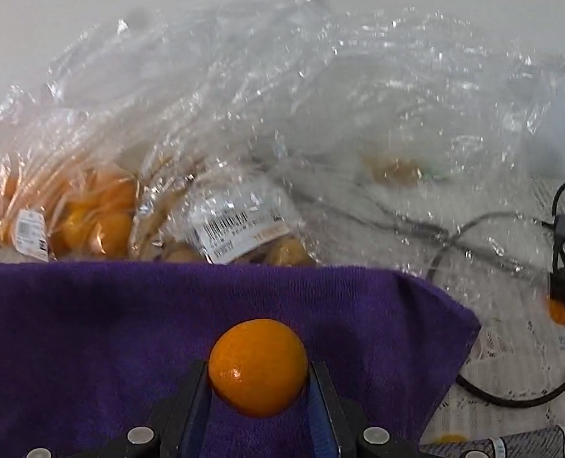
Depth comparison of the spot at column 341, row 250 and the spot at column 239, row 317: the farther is the spot at column 341, row 250.
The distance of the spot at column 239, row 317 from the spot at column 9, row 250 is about 24.6 cm.
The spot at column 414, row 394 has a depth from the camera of 12.6 cm.
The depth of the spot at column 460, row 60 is 14.5 cm.
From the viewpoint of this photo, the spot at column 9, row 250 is 23.9 cm away.
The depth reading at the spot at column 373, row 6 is 19.5 cm.
